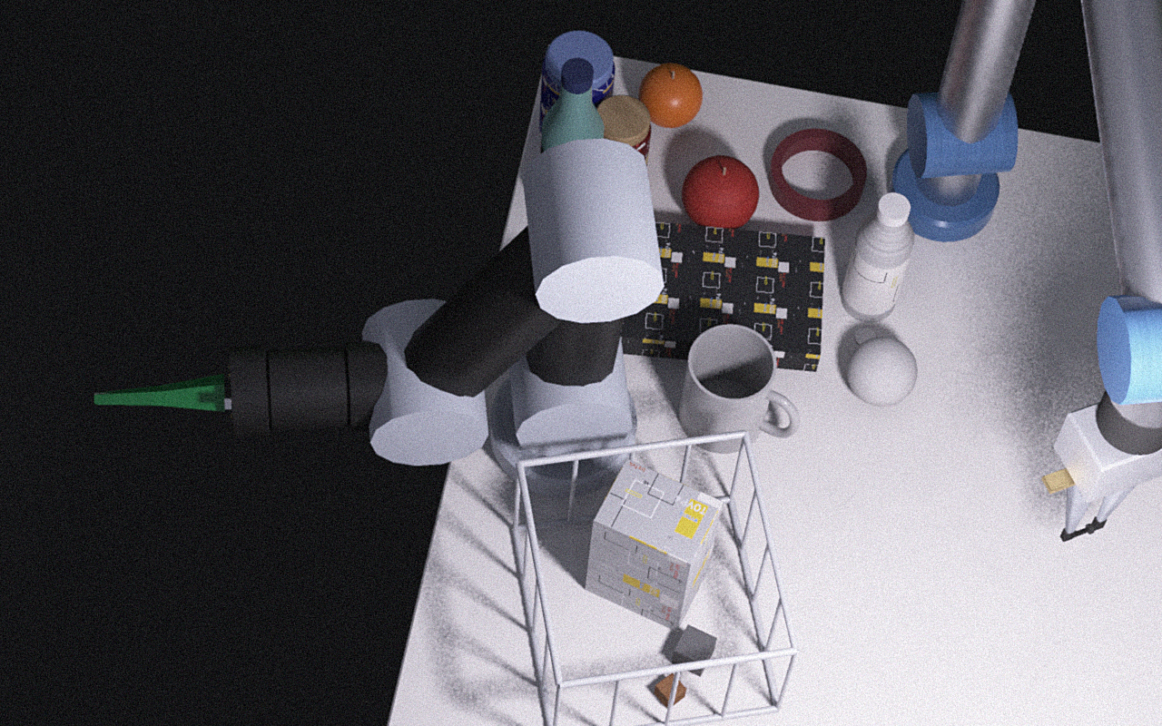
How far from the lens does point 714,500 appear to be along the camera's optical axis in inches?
88.83

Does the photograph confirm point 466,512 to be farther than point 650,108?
No

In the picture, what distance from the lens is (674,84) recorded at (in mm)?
2585

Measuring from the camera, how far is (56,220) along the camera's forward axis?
3.44 m

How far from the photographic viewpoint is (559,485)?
7.841ft

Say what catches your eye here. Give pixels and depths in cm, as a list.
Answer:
- block (665, 691): 230.5 cm
- mug (732, 388): 248.0 cm

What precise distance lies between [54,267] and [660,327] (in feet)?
3.98

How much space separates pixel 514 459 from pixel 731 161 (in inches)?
15.18

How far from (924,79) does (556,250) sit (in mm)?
1654

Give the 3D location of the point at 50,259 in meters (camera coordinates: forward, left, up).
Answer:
(3.407, 0.710, 0.139)

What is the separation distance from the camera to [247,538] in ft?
10.56

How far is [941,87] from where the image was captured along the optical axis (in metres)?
2.44

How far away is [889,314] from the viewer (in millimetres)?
2532

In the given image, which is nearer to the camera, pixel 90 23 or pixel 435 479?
pixel 435 479

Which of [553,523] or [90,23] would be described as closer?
[553,523]

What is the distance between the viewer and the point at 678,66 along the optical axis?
8.535 ft

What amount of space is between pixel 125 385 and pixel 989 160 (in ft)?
4.33

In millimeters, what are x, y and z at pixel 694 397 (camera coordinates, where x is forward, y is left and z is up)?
(2388, -106, -32)
